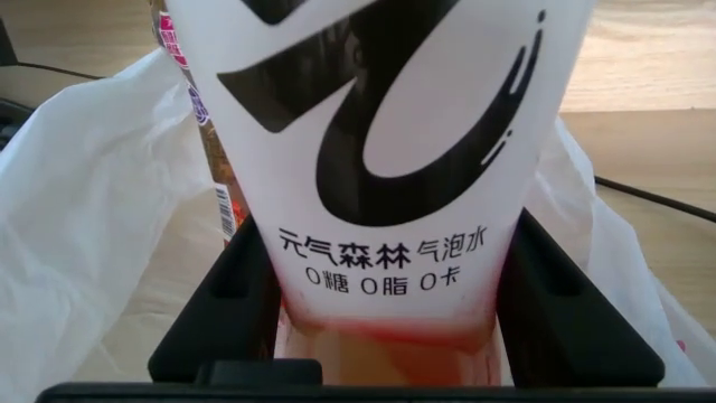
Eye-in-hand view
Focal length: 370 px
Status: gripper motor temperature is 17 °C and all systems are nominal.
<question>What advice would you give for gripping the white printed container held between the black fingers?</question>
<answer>Grip gently and keep it upright.</answer>
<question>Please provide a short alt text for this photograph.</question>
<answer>Gripper holding a white container with Chinese text.</answer>
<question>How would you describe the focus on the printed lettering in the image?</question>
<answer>The printed lettering is reasonably sharp and legible.</answer>
<question>Give me the depth of the point located at x=391, y=168. Answer in cm.</question>
<answer>I'd estimate 5.7 cm.</answer>
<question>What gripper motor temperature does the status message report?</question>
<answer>17 °C</answer>
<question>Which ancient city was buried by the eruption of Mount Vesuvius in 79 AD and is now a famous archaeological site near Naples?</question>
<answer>The ancient city was Pompeii.</answer>
